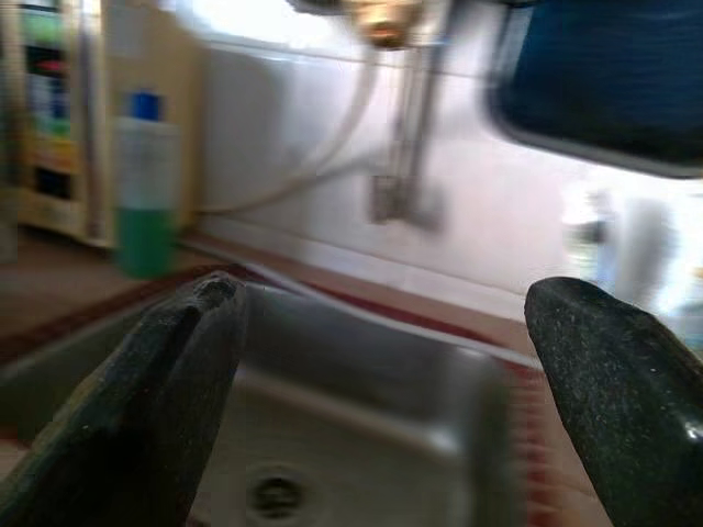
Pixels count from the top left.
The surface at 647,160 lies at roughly 44 cm from the camera.
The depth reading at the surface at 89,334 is 41 cm.
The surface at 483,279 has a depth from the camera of 56 cm.
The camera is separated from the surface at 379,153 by 56 cm.
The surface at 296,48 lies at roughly 57 cm from the camera.
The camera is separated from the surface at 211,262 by 58 cm.
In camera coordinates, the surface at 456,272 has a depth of 56 cm.
